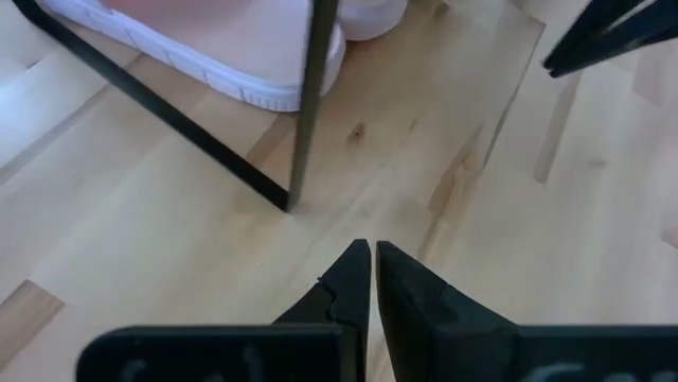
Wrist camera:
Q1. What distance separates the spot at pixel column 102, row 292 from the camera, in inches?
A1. 6.5 in, roughly.

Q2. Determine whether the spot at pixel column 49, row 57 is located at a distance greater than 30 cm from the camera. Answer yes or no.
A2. No

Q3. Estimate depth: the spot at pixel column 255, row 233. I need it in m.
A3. 0.189 m, roughly.

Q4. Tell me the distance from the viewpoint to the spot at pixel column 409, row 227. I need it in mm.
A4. I'd say 207 mm.

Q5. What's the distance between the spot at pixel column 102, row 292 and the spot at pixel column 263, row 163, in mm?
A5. Close to 104 mm.

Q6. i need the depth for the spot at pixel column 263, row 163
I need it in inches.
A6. That's 8.0 in.

